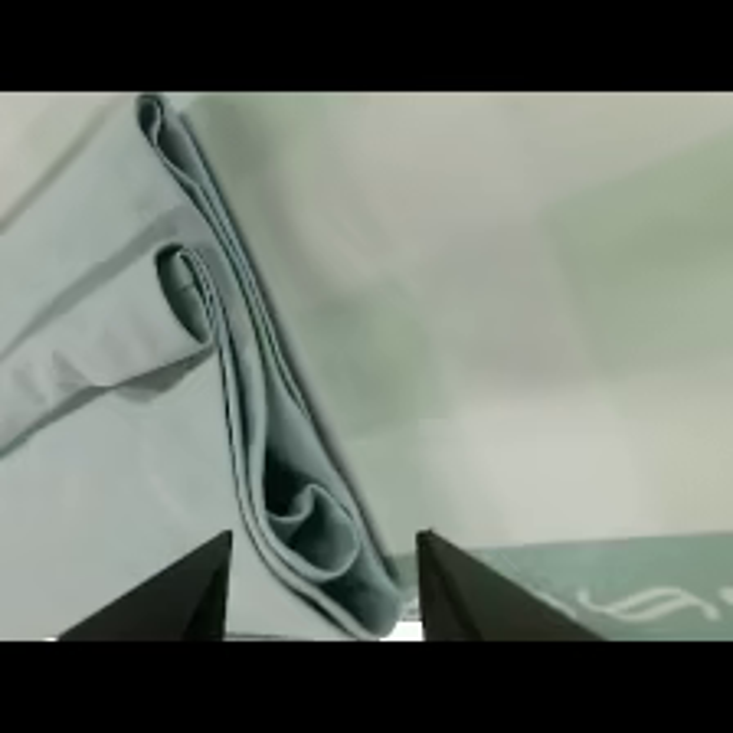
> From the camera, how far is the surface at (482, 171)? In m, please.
~0.179 m
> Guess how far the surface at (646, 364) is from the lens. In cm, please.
~17.5 cm
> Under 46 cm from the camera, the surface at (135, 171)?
yes
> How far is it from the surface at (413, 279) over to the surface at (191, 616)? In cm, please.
~10.6 cm
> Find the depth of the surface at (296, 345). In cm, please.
~24.0 cm
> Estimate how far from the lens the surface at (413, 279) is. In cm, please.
~20.3 cm
